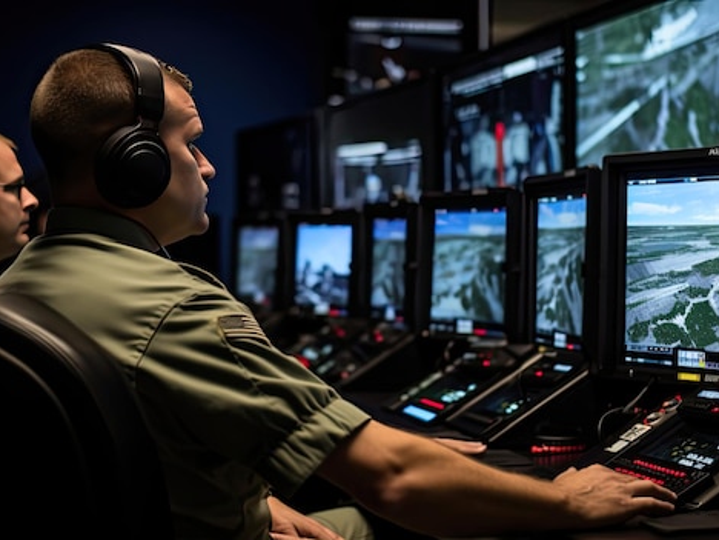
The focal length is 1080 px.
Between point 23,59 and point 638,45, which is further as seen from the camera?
point 23,59

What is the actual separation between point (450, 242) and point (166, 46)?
4.36 metres

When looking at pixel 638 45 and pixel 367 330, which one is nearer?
pixel 638 45

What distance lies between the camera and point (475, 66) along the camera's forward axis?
3.76 meters

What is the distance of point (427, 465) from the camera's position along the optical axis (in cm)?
143

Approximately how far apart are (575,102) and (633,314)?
4.02 feet

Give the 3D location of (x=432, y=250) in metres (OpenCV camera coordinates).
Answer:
(0.22, -0.06, 3.23)

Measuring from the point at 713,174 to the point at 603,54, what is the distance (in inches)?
46.8

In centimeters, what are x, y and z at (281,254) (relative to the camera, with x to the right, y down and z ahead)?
(-32, -6, 447)

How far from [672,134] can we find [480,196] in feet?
1.76

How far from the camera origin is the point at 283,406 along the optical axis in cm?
135

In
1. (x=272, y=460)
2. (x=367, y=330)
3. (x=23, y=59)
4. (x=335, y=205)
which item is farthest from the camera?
(x=23, y=59)

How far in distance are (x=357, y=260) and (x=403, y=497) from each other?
2.50 m

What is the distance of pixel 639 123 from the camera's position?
3.00 metres

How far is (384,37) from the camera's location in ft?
22.3

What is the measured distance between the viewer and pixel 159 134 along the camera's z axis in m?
1.62

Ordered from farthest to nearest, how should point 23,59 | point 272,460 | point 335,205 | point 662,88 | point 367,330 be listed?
point 23,59
point 335,205
point 367,330
point 662,88
point 272,460

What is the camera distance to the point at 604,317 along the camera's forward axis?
7.23 feet

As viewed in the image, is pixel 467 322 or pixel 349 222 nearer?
pixel 467 322

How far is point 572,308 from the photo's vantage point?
2.51 metres

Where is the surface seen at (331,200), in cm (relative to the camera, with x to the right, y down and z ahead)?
(-13, -32, 505)

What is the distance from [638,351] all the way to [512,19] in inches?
118

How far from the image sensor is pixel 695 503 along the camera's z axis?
1642mm
